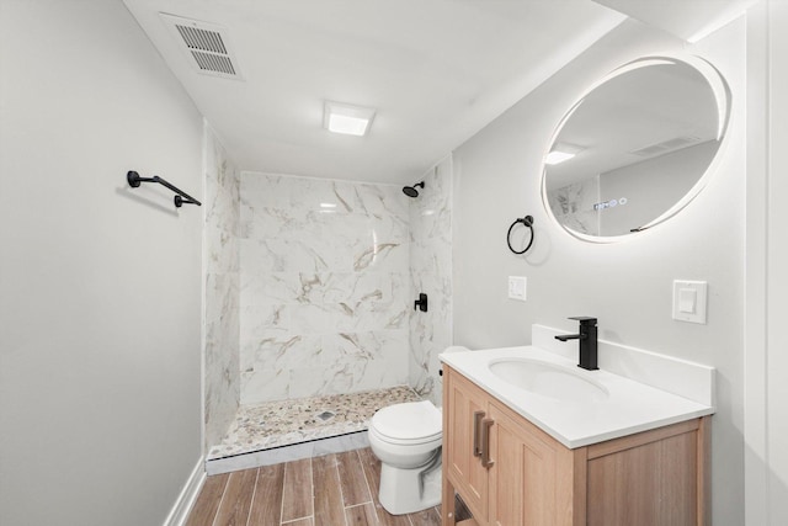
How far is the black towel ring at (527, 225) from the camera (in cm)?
148.7
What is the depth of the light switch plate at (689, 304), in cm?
87.3
